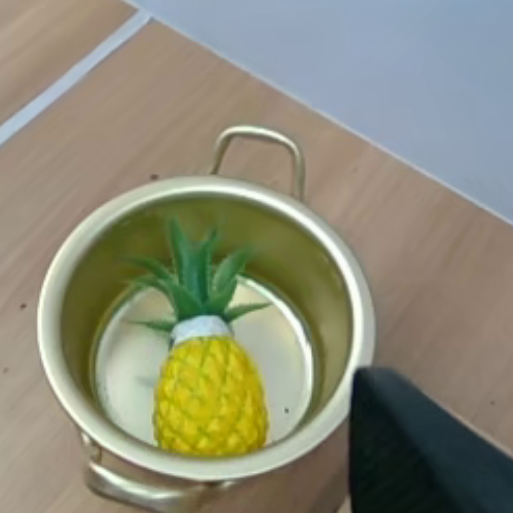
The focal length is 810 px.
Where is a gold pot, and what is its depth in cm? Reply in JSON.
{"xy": [310, 341], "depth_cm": 45.4}
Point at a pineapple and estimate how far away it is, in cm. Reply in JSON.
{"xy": [208, 412], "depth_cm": 38.1}
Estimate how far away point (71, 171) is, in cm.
53.5
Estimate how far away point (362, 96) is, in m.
0.536
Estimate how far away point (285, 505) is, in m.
0.412
